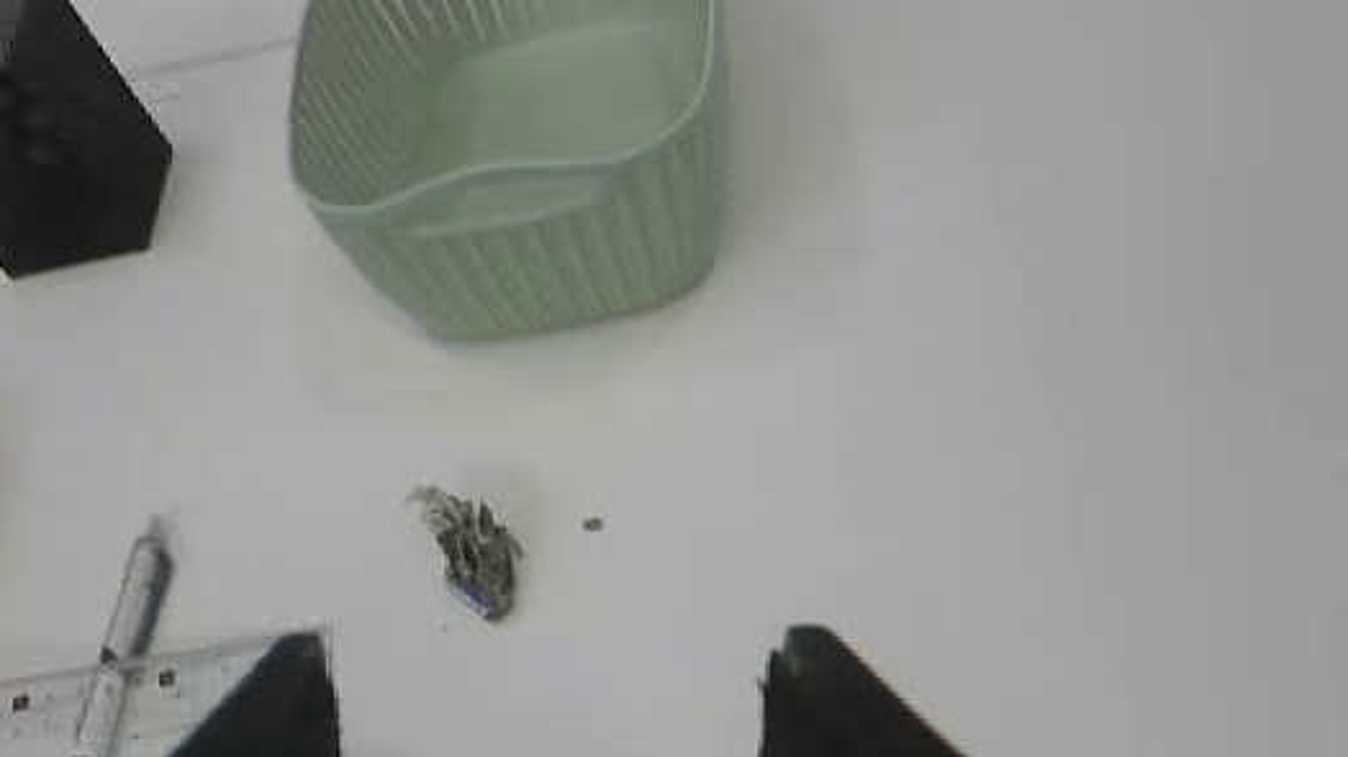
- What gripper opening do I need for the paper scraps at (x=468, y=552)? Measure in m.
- 0.024 m.
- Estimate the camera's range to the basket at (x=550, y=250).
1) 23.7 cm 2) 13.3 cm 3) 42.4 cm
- 3
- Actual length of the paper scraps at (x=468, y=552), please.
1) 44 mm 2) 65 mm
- 1
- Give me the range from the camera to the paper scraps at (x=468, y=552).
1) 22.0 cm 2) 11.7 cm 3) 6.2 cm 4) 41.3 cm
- 4
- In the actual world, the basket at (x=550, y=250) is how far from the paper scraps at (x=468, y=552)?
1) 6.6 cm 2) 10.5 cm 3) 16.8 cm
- 2
